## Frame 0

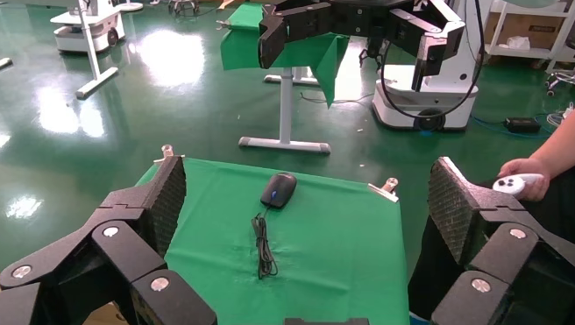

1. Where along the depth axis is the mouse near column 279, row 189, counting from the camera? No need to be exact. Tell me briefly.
Roughly 88 centimeters.
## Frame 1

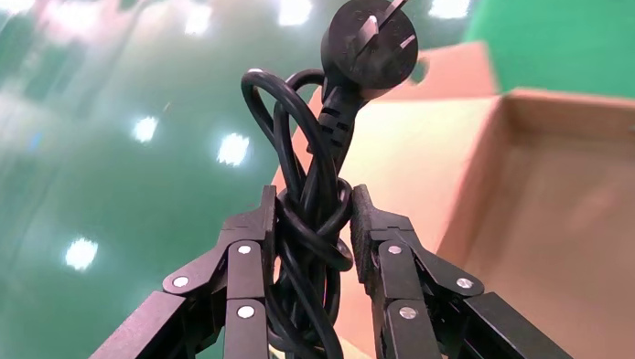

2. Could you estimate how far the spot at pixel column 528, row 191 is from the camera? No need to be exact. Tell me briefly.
Somewhere near 34 centimeters.
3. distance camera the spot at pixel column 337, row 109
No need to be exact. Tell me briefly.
Maybe 15 centimeters.
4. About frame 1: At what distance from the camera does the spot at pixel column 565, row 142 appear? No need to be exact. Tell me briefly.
Estimated at 34 centimeters.
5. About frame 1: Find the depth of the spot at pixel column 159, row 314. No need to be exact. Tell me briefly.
Somewhere near 9 centimeters.
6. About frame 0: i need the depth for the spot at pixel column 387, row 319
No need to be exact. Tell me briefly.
Somewhere near 66 centimeters.
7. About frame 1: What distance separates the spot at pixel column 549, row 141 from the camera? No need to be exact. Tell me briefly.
34 centimeters.
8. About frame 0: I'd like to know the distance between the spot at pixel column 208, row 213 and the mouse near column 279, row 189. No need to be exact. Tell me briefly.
Looks like 17 centimeters.
